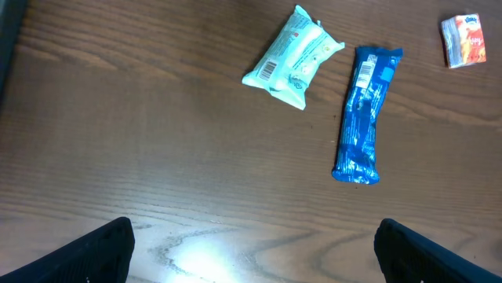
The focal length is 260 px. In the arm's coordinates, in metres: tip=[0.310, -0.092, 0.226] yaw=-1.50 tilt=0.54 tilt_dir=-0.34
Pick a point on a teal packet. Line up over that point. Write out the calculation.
Teal packet: pixel (303, 45)
Going straight down, the gripper lands at: (209, 174)
Error right in the image ≈ 0.111 m
Error up in the image ≈ 0.162 m
Image right, in the arm's axes = (cos(yaw), sin(yaw)) = (cos(-1.50), sin(-1.50)) = (0.071, -0.997)
Image up, in the arm's axes = (-sin(yaw), cos(yaw)) = (0.997, 0.071)
Move = error right * image right + error up * image up = 0.111 * (0.071, -0.997) + 0.162 * (0.997, 0.071) = (0.169, -0.099) m
Target = tip + move = (0.310, -0.092) + (0.169, -0.099) = (0.479, -0.191) m
Length of the move = sqrt(0.169^2 + (-0.099)^2) = 0.196 m
Lined up before the move (within 0.02 m)? 0.196 >= 0.02, so no
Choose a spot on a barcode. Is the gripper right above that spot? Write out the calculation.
Barcode: pixel (267, 70)
Going straight down, the gripper lands at: (209, 174)
Error right in the image ≈ 0.066 m
Error up in the image ≈ 0.128 m
Image right, in the arm's axes = (cos(yaw), sin(yaw)) = (cos(-1.50), sin(-1.50)) = (0.071, -0.997)
Image up, in the arm's axes = (-sin(yaw), cos(yaw)) = (0.997, 0.071)
Move = error right * image right + error up * image up = 0.066 * (0.071, -0.997) + 0.128 * (0.997, 0.071) = (0.132, -0.057) m
Target = tip + move = (0.310, -0.092) + (0.132, -0.057) = (0.442, -0.149) m
Length of the move = sqrt(0.132^2 + (-0.057)^2) = 0.144 m
Lined up (within 0.02 m)? 0.144 >= 0.02, so no
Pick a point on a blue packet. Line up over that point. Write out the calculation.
Blue packet: pixel (377, 60)
Going straight down, the gripper lands at: (209, 174)
Error right in the image ≈ 0.220 m
Error up in the image ≈ 0.155 m
Image right, in the arm's axes = (cos(yaw), sin(yaw)) = (cos(-1.50), sin(-1.50)) = (0.071, -0.997)
Image up, in the arm's axes = (-sin(yaw), cos(yaw)) = (0.997, 0.071)
Move = error right * image right + error up * image up = 0.220 * (0.071, -0.997) + 0.155 * (0.997, 0.071) = (0.170, -0.208) m
Target = tip + move = (0.310, -0.092) + (0.170, -0.208) = (0.480, -0.300) m
Length of the move = sqrt(0.170^2 + (-0.208)^2) = 0.269 m
Lined up before the move (within 0.02 m)? 0.269 >= 0.02, so no
